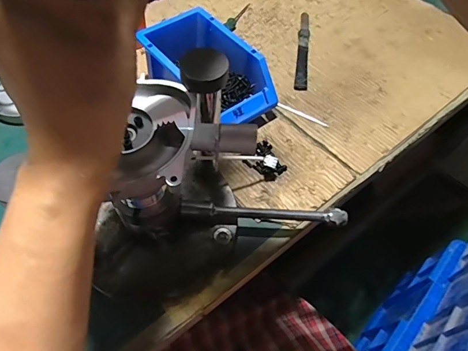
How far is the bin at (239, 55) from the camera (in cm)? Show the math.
Edges: (150, 26), (264, 115)
Actual span across the line of sight ~ 20.3 cm
Span in the image = sqrt((264 - 150)**2 + (115 - 26)**2) = 145 px
Focal length ~ 370 px
Distance = focal length * actual span / span in the image = 370 * 20.3 / 145 = 51.8 cm
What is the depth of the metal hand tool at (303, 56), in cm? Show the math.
Edges: (304, 12), (300, 91)
Actual span across the line of sight ~ 12.7 cm
Span in the image = sqrt((304 - 300)**2 + (91 - 12)**2) = 79 px
Distance = focal length * actual span / span in the image = 370 * 12.7 / 79 = 59.5 cm
